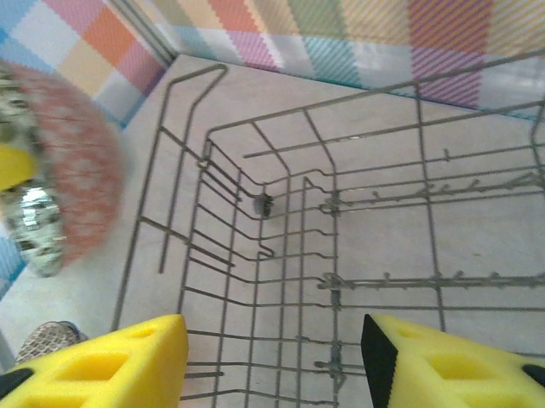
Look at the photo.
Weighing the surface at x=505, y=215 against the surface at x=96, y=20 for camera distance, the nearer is the surface at x=505, y=215.
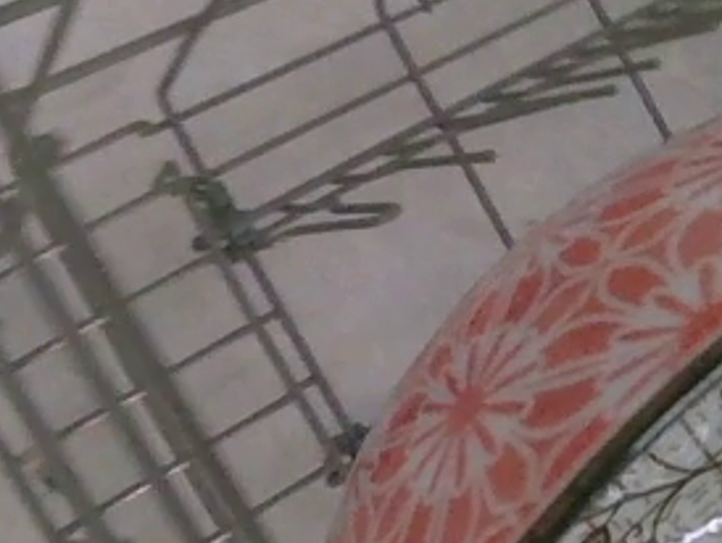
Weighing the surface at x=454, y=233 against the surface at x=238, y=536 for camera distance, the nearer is the surface at x=238, y=536.
